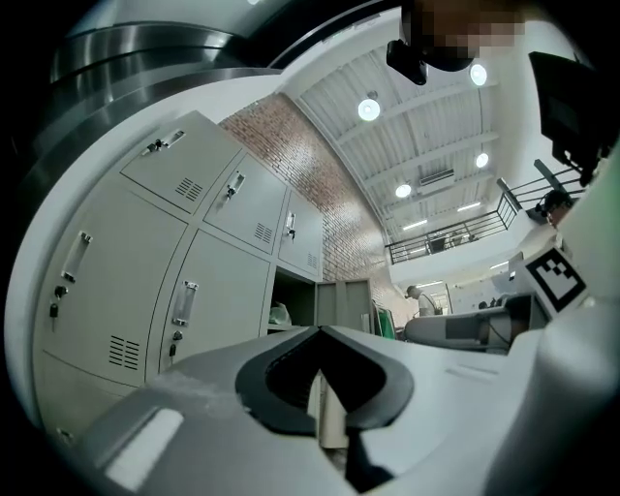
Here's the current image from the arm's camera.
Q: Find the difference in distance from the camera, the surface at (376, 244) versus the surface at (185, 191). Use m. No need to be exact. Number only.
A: 3.3
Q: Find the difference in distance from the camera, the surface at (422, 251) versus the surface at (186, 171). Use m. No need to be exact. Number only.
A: 3.7
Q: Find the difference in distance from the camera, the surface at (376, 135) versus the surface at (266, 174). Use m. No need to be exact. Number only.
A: 2.6
